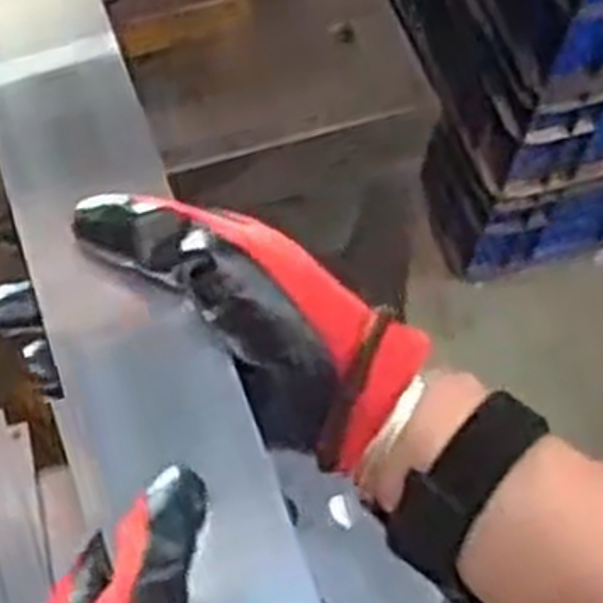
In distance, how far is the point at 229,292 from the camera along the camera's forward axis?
43.9 centimetres

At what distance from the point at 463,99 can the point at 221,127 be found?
0.61 meters

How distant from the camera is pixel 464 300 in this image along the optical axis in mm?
1323

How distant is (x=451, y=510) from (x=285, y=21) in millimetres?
284

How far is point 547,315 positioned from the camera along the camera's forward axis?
1.32 meters

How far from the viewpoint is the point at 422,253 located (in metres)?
1.33

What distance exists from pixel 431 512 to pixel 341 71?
0.842 ft

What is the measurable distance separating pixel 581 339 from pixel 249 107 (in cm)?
78.4

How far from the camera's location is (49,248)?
46.8cm

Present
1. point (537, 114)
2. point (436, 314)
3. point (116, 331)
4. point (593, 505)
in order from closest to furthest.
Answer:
1. point (593, 505)
2. point (116, 331)
3. point (537, 114)
4. point (436, 314)

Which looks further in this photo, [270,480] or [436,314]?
[436,314]

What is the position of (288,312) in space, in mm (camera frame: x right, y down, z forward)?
(-5, 4, 439)

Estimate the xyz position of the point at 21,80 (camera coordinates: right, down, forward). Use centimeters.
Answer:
(-11.7, -9.2, 50.2)

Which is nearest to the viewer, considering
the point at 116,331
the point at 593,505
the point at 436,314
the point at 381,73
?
the point at 593,505

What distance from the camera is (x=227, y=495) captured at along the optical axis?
435 mm

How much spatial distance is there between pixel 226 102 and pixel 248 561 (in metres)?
0.26

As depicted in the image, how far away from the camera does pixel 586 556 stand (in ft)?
1.34

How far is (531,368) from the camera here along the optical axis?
4.293 ft

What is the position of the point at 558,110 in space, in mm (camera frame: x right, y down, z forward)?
(219, -164, 1070)

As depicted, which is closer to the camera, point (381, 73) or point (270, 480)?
point (270, 480)

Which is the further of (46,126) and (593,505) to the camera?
(46,126)

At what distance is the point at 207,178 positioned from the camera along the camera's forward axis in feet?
2.07

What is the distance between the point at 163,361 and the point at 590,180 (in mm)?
833
